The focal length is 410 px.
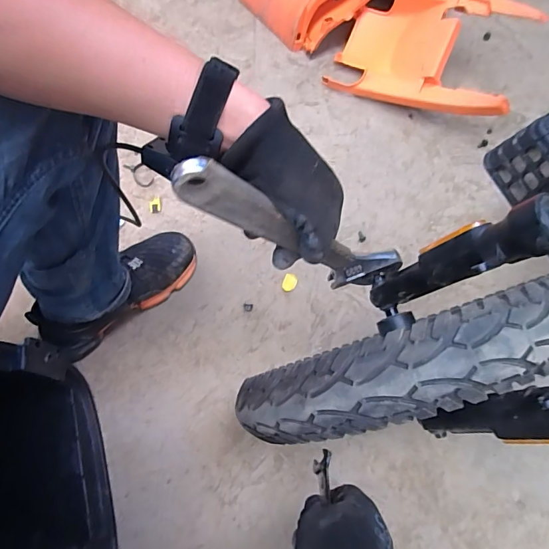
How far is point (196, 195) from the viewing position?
265 millimetres

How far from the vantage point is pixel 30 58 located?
0.775ft

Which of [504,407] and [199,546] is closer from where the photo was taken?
[504,407]

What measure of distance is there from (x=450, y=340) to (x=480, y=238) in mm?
121

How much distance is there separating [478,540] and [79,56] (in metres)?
0.702

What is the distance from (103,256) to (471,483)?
59.1 cm

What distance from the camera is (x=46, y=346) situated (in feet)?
1.720

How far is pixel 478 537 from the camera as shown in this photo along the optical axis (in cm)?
56.1

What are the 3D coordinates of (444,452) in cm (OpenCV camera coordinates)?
(24.1, 25.3, 58.4)

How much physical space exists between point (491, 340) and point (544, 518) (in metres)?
0.478

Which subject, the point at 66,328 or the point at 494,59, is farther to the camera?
the point at 494,59

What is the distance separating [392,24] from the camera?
0.860 metres

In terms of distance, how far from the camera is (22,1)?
22.6 centimetres

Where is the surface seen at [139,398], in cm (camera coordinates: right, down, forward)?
(-20.5, 18.8, 62.5)

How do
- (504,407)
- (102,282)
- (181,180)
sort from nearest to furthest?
(181,180) < (504,407) < (102,282)

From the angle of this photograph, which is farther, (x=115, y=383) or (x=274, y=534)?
(x=115, y=383)

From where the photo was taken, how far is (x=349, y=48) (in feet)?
2.928

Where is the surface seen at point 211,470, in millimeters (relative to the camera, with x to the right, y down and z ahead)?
(-89, 279, 587)

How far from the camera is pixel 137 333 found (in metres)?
0.667

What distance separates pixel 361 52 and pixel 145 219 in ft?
1.882

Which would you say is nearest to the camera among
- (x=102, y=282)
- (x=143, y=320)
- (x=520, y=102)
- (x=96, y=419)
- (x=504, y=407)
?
(x=504, y=407)

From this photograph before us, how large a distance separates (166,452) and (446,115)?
81.7cm

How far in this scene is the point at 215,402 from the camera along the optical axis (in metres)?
0.628
